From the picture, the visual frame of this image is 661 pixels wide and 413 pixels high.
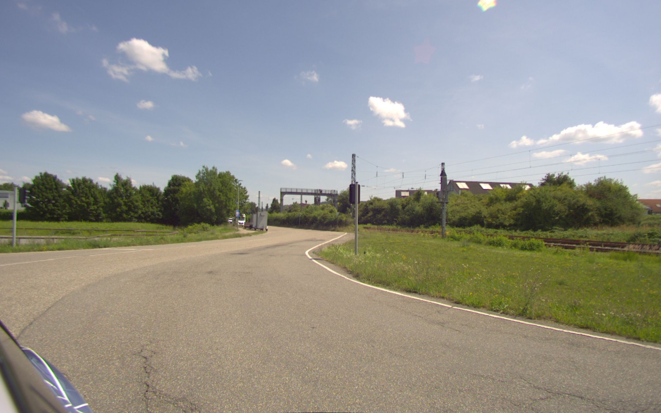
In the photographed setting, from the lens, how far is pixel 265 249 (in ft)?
60.3

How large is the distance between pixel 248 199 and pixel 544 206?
49.7 meters

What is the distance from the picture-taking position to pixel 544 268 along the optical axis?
12.1 metres

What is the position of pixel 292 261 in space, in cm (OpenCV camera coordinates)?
(-118, 195, 1232)

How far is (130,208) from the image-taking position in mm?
68324

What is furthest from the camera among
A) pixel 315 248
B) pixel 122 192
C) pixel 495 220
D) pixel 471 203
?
pixel 122 192

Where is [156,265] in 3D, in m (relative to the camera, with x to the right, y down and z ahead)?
(-5.14, 1.77, 10.44)

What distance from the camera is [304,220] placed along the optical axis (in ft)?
200

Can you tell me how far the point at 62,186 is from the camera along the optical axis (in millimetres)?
73750

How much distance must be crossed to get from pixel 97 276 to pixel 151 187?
258ft

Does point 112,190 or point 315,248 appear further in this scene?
point 112,190

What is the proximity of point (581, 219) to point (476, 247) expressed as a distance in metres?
26.8

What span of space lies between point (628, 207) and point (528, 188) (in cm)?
1276

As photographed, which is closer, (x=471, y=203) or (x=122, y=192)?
(x=471, y=203)

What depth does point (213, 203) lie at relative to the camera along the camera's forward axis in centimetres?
5359

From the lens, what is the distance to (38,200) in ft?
230

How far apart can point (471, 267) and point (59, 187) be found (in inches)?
3431

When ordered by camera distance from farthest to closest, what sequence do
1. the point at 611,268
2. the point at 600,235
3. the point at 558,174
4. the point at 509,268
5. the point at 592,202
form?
the point at 558,174 > the point at 592,202 > the point at 600,235 > the point at 611,268 > the point at 509,268

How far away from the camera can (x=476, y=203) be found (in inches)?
2327

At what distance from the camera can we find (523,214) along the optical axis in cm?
4463

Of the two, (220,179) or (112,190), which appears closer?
(220,179)

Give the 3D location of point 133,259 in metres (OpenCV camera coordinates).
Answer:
(-6.72, 1.85, 12.05)

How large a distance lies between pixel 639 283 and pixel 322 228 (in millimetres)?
43094
